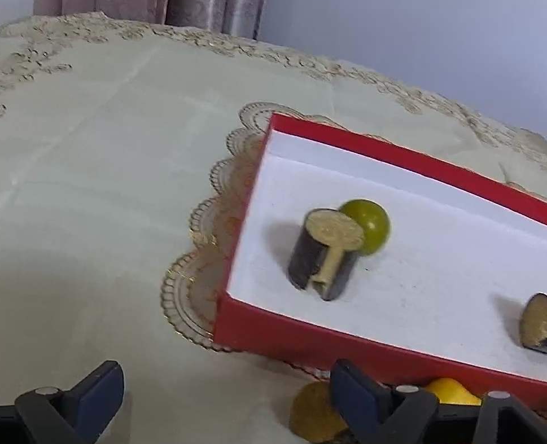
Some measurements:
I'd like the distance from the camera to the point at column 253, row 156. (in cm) 32 cm
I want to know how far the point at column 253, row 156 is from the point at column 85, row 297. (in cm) 17 cm
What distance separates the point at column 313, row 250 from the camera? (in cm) 21 cm
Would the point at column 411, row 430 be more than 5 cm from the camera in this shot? yes
